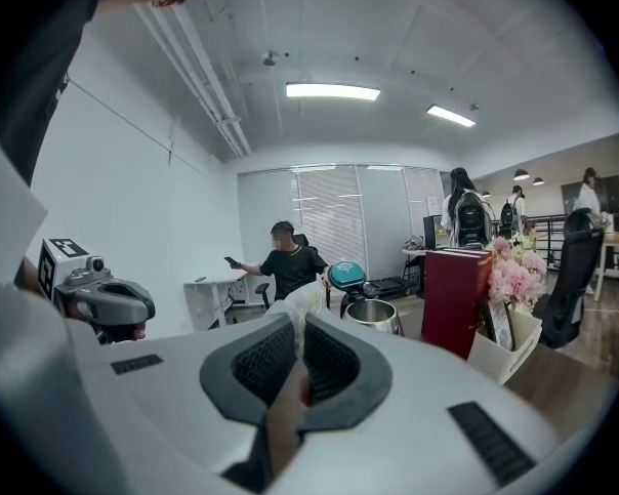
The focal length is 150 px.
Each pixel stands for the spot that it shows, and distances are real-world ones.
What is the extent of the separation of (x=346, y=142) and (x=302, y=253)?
2501mm

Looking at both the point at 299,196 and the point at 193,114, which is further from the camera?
the point at 299,196

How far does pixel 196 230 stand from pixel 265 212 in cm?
119.5

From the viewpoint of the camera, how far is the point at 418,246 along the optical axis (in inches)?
82.37

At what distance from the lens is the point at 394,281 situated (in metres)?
2.548

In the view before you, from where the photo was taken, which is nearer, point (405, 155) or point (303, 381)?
point (303, 381)

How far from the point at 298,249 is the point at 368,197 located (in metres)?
1.960

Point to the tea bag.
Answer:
(295,306)

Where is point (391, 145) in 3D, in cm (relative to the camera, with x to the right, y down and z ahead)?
(177.1, -214.3, 268.6)

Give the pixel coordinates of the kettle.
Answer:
[374, 315]

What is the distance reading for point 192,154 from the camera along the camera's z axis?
149.1 cm

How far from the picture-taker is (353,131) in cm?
258.9

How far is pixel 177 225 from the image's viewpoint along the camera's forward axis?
131.8 centimetres

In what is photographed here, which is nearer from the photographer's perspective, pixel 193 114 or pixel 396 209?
pixel 193 114

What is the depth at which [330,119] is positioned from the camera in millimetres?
2511

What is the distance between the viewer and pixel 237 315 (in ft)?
7.130

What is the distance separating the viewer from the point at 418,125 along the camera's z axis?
2593mm

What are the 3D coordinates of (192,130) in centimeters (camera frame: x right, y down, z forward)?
(-154.2, -152.6, 140.9)

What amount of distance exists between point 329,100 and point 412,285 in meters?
3.543
